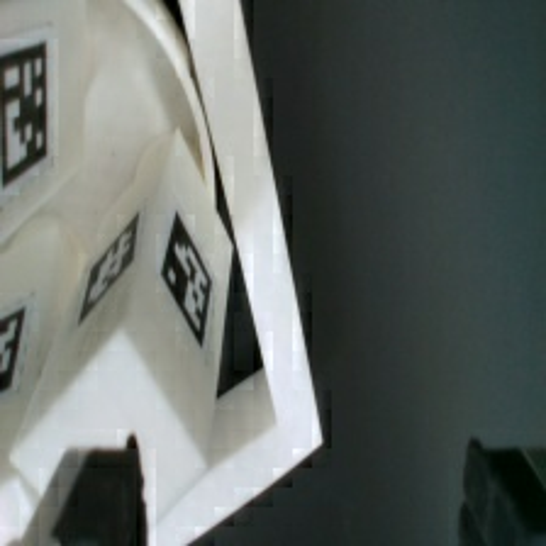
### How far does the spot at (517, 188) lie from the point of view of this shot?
It's roughly 8.8in from the lens.

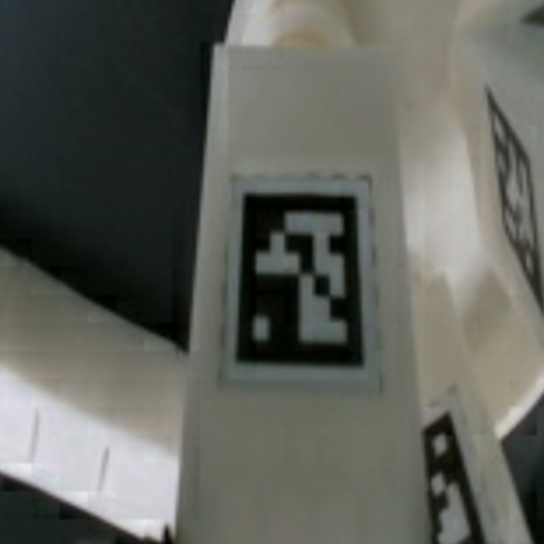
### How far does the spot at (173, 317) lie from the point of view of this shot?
It's roughly 7.2in from the lens.

